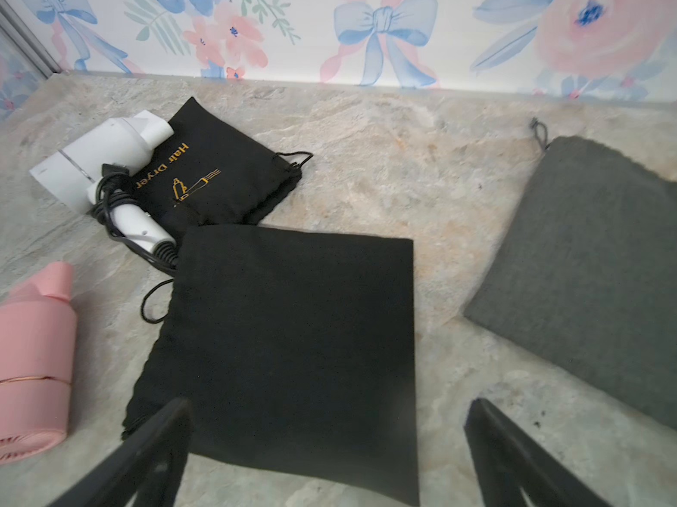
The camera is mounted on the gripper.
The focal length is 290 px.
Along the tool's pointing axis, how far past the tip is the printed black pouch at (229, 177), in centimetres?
around 34.0 centimetres
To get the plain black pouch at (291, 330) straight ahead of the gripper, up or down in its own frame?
down
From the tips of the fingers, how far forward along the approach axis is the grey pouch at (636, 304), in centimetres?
around 16.1 centimetres
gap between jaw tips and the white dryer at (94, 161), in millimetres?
around 446 millimetres
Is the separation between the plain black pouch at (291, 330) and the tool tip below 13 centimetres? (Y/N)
N
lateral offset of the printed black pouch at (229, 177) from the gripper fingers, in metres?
left by 0.149 metres
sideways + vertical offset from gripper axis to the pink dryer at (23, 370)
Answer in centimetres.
left by 27.4 centimetres / down by 11.5 centimetres
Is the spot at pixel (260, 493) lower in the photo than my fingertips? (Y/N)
Y
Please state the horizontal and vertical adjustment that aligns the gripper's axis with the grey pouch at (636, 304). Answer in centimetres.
right by 28.2 centimetres / down by 7.6 centimetres
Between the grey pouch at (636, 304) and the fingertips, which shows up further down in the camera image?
the fingertips
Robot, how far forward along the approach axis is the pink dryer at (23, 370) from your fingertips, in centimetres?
around 11.9 centimetres
